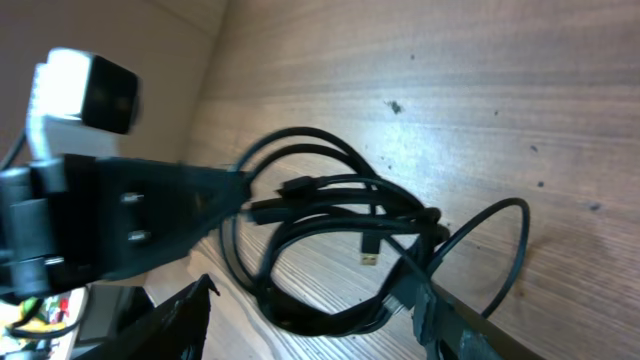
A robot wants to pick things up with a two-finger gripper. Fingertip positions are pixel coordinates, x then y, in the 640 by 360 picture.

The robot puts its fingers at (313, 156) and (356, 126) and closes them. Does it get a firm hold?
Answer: Yes

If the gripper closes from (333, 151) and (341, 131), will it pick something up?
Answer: Yes

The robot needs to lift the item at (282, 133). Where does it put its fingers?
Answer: [[329, 152], [336, 126]]

